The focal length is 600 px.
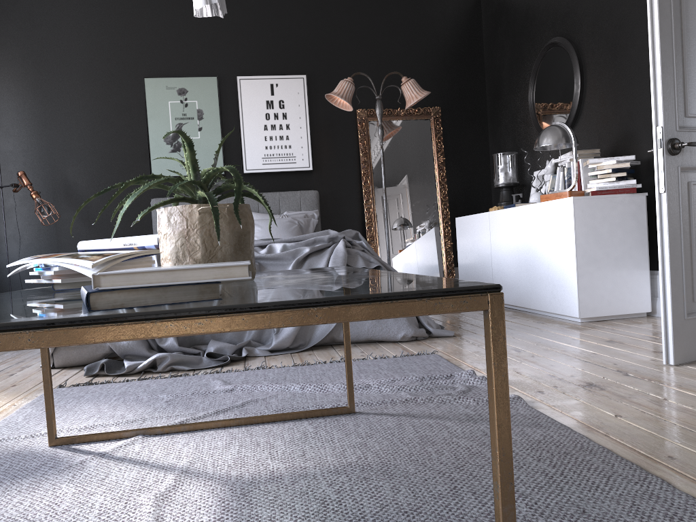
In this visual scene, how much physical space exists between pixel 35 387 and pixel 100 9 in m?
4.73

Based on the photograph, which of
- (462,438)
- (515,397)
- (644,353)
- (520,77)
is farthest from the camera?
(520,77)

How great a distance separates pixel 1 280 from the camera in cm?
629

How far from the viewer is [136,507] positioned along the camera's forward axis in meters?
1.54

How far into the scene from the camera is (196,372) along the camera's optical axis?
3.35 m

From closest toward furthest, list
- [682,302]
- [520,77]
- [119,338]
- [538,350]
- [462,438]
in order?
[119,338], [462,438], [682,302], [538,350], [520,77]

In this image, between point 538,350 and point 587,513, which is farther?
point 538,350

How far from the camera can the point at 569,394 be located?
7.77 ft

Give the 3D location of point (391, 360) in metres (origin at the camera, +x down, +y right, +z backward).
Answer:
(0.48, 0.24, -3.28)

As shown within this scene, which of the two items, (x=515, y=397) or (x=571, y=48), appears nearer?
(x=515, y=397)

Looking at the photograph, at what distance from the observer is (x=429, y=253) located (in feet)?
22.5

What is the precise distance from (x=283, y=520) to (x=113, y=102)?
6.03 m

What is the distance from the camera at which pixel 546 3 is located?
219 inches

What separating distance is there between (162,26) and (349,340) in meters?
5.48

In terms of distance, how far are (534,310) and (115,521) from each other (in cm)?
408

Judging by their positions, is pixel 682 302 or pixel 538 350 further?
pixel 538 350

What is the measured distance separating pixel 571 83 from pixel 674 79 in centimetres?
264

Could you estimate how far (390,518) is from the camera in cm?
138

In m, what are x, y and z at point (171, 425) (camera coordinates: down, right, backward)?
(0.55, -0.64, -2.19)

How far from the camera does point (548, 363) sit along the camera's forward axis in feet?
9.76

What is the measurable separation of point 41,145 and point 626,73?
560 cm

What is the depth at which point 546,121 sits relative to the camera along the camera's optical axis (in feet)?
18.6

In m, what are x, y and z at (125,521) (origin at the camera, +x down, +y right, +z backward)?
(0.60, -0.54, -1.46)
